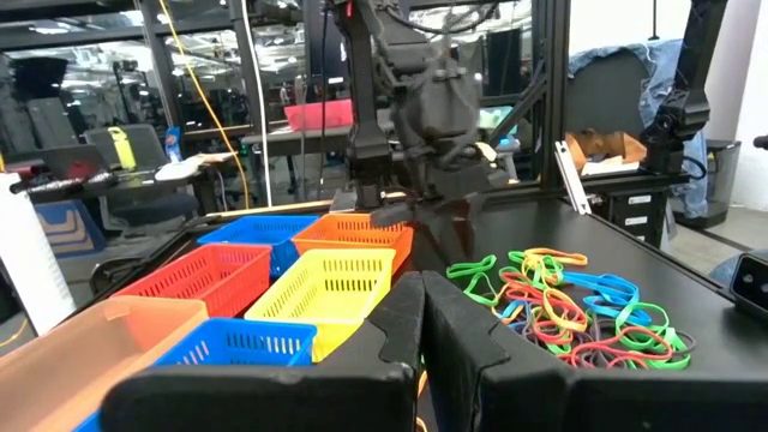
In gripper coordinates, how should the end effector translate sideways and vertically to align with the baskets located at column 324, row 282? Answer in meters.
left: 0.089 meters; down: 0.182 meters

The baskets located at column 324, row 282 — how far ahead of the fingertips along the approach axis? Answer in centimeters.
33.0 centimeters

